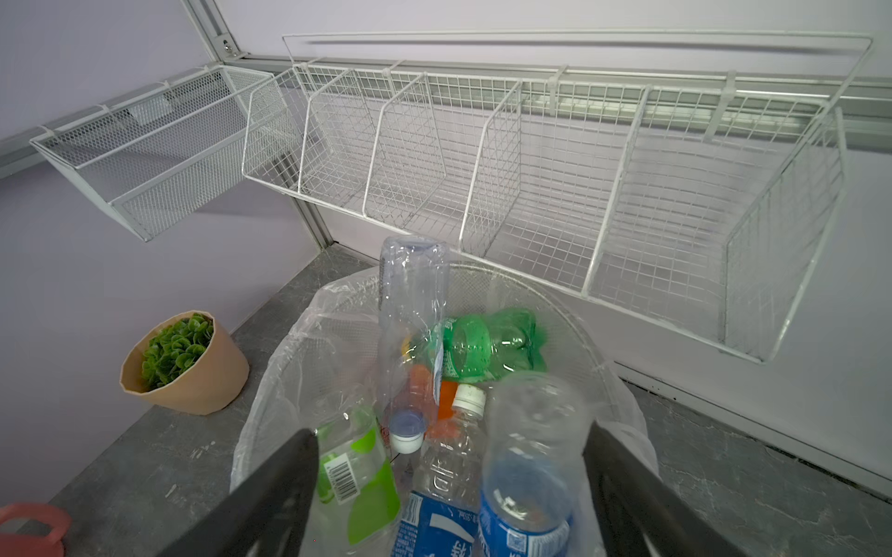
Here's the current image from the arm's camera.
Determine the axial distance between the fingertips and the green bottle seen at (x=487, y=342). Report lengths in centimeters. Around 16.3 centimeters.
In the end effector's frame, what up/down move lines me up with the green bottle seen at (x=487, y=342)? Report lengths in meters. Down by 0.097 meters.
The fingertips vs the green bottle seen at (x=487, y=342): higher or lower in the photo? Lower.
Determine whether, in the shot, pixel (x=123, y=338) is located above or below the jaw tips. Above.
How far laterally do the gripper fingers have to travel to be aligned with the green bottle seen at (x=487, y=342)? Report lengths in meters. Right by 0.036 meters.
